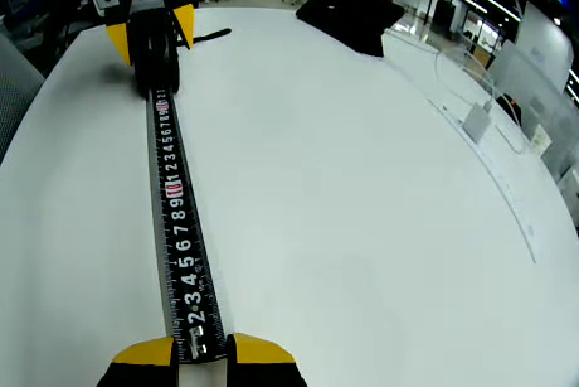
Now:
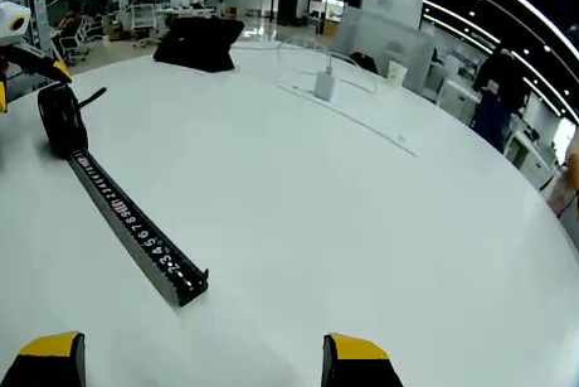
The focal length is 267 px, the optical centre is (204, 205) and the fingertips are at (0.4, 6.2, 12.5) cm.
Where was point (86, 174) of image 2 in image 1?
[155, 124]
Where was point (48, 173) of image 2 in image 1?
[122, 109]
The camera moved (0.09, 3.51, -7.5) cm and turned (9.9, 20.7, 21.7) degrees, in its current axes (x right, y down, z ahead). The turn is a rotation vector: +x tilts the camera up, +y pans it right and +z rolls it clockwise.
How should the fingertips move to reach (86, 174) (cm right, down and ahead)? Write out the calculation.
Match in image 1: (155, 124)
Lens distortion: too large to triangulate
Estimated depth ≈ 25.9 cm
Right of the camera ≈ -12.4 cm
Down from the camera ≈ -3.2 cm
Offset = (right, down, depth) - fingertips = (-12.4, -3.2, 25.9) - (0.4, 6.2, 12.5) = (-12.8, -9.4, 13.4) cm
Between the fingers? no
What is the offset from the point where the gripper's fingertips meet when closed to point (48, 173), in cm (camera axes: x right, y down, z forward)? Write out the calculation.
Match in image 1: (122, 109)
Lens distortion: too large to triangulate
Estimated depth ≈ 28.0 cm
Right of the camera ≈ -18.8 cm
Down from the camera ≈ -3.8 cm
Offset = (right, down, depth) - fingertips = (-18.8, -3.8, 28.0) - (0.4, 6.2, 12.5) = (-19.2, -10.0, 15.5) cm
Between the fingers? no
